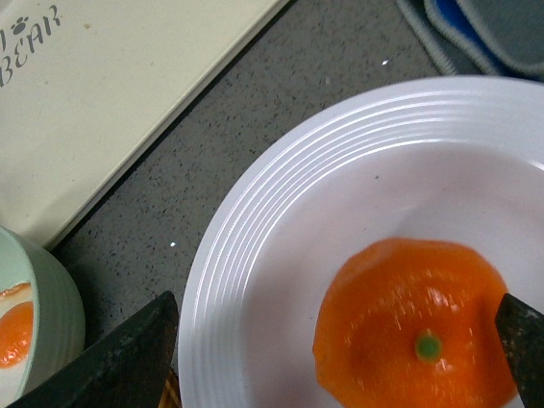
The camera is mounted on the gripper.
If a torch held at the camera lights two identical objects, which ends up lit more weakly, the orange at pixel <412, 341> or the fried egg at pixel <10, 333>? -> The fried egg.
Is the gripper's left side, from the camera's view, the side facing the fried egg at pixel <10, 333>? -> Yes.
When rendering a z-buffer whose values increase with distance from the camera, which has the smaller value, the fried egg at pixel <10, 333> or the orange at pixel <412, 341>? -> The orange.
If a spotlight sweeping sideways lit the fried egg at pixel <10, 333> first and then the orange at pixel <412, 341>, which way was it moving, left or right? -> Right.
